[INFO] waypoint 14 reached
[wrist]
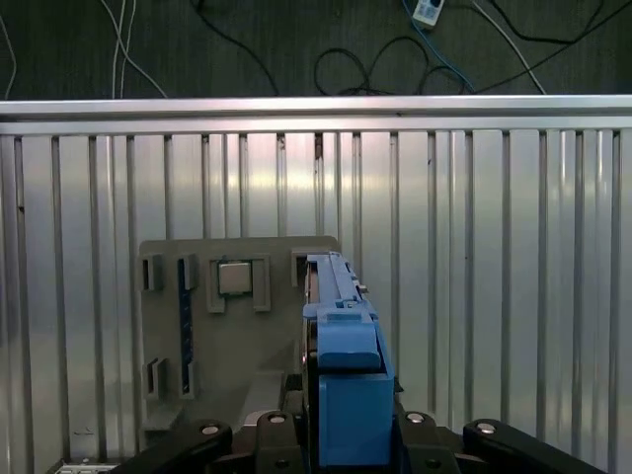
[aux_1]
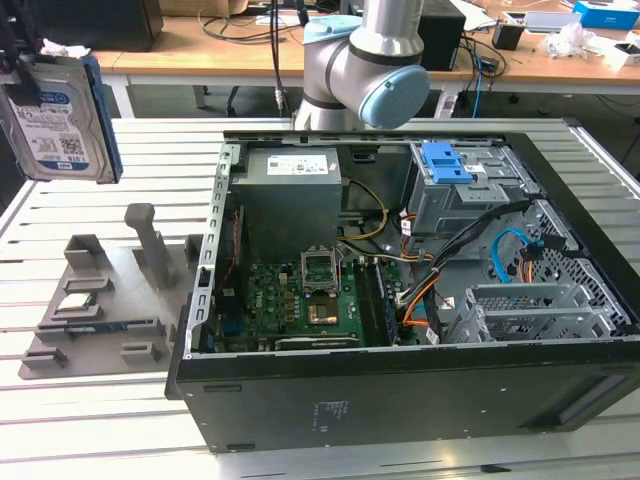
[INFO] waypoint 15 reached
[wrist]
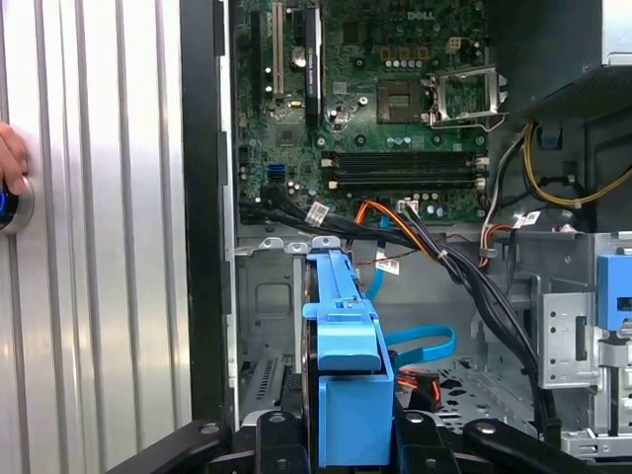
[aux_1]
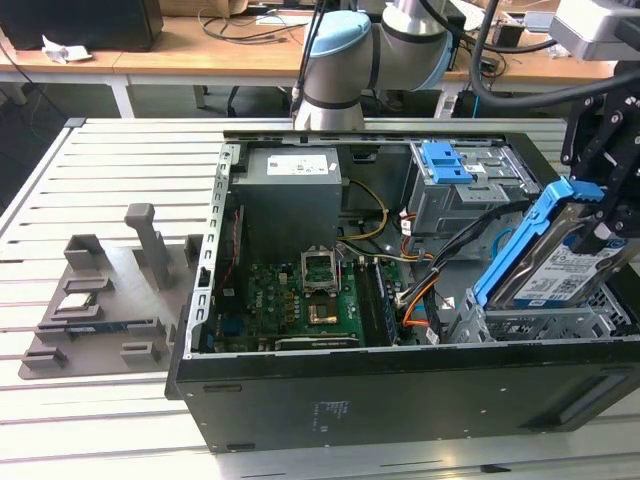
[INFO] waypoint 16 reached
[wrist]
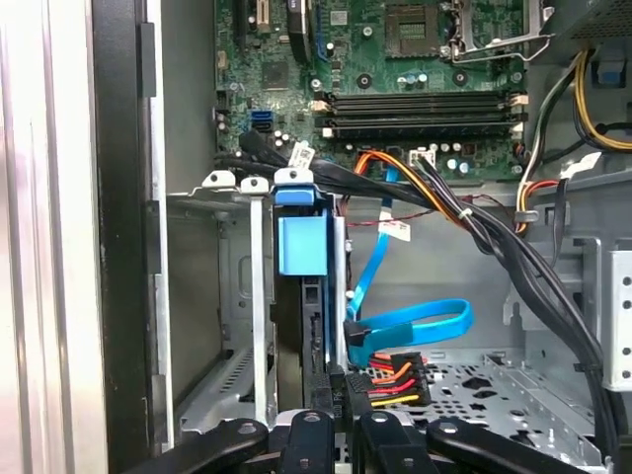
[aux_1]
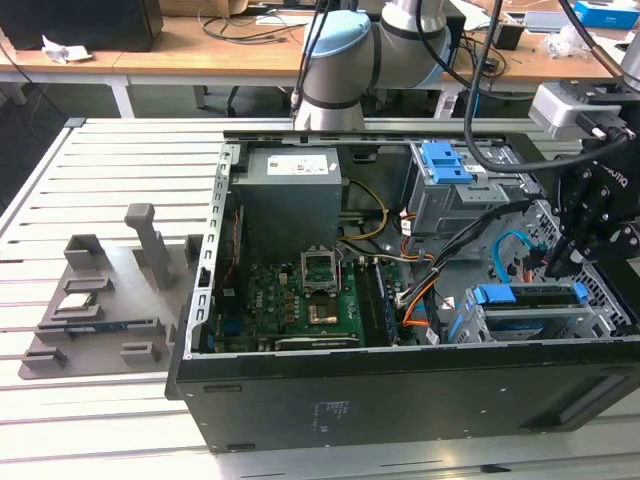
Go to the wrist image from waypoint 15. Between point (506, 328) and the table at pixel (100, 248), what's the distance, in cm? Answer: 38.0 cm
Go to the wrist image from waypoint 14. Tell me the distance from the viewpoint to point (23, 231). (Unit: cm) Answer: 42.0 cm
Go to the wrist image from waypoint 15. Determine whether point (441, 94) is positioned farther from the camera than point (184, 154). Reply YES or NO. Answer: YES
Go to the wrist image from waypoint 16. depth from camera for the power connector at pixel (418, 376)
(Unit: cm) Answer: 18.4 cm
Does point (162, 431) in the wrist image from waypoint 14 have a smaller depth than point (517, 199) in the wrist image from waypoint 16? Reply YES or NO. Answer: NO
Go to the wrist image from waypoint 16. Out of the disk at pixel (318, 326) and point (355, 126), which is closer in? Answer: the disk at pixel (318, 326)
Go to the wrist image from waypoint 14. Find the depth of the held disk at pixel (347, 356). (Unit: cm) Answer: 11.0 cm
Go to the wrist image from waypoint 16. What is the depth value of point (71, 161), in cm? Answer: 34.6 cm
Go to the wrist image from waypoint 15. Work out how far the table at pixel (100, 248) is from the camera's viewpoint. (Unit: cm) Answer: 39.8 cm
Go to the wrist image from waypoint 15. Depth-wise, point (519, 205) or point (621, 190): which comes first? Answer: point (621, 190)
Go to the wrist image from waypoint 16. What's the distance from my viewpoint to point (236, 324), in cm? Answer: 33.6 cm
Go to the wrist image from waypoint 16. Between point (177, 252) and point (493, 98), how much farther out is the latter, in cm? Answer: 5.4 cm
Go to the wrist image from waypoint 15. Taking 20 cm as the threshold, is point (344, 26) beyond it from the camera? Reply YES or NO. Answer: YES
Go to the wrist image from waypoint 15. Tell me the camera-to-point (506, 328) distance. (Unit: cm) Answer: 28.2 cm
